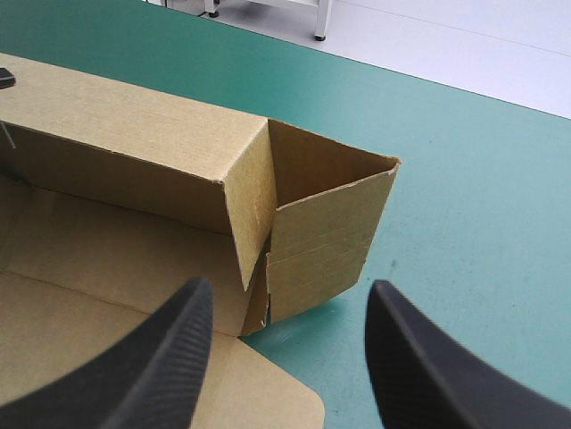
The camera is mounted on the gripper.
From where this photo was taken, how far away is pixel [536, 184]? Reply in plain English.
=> About 59.7 cm.
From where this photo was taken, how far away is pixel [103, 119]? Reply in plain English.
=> About 33.1 cm.
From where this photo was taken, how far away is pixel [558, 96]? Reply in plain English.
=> About 154.3 cm.
